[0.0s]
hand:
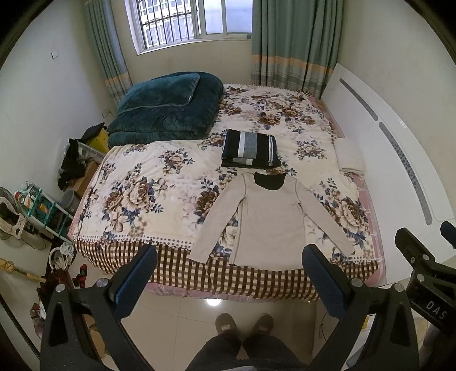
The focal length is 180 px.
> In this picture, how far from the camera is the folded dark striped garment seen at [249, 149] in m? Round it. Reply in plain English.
The folded dark striped garment seen at [249, 149] appears at a camera distance of 0.88 m.
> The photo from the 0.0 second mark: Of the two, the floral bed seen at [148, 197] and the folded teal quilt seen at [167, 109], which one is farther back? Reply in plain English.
Of the floral bed seen at [148, 197] and the folded teal quilt seen at [167, 109], the more remote from the camera is the folded teal quilt.
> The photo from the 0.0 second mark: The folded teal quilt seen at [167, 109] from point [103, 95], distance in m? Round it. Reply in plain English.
Measured point to point, the folded teal quilt seen at [167, 109] and point [103, 95] are 1.55 m apart.
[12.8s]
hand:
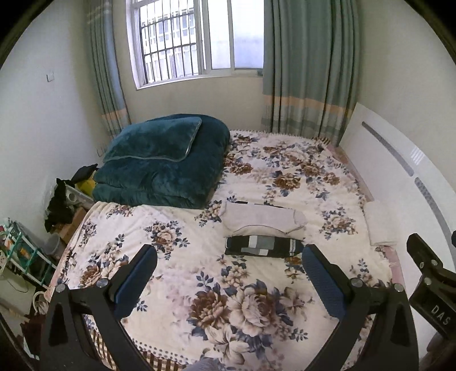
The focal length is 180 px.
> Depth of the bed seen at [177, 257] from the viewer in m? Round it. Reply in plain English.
From the lens, the bed seen at [177, 257] is about 0.65 m away.
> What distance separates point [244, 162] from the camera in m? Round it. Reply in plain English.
Along the camera's viewing axis, point [244, 162] is 1.08 m out.
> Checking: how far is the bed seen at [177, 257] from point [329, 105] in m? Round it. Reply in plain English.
Going straight from the bed seen at [177, 257] to point [329, 105] covers 1.57 m.
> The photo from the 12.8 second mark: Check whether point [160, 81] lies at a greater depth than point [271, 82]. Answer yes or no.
yes
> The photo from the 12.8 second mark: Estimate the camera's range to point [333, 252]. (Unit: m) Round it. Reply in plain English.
Point [333, 252] sits 0.63 m from the camera.
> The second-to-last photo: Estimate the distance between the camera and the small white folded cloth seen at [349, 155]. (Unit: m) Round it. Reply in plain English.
The distance between the lens and the small white folded cloth seen at [349, 155] is 0.89 m.
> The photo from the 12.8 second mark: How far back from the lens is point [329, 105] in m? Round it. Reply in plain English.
Point [329, 105] sits 1.19 m from the camera.
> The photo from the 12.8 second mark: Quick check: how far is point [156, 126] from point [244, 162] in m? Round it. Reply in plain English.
The segment joining point [156, 126] and point [244, 162] has a length of 0.62 m.
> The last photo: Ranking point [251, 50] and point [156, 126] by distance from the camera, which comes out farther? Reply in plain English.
Between point [156, 126] and point [251, 50], the one that lies farther from the camera is point [251, 50].
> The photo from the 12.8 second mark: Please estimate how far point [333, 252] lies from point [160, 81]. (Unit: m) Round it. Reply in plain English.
From point [333, 252] to point [160, 81] it is 2.09 m.
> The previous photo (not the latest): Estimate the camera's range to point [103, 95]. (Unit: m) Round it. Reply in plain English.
The distance between the lens and point [103, 95] is 1.61 m.
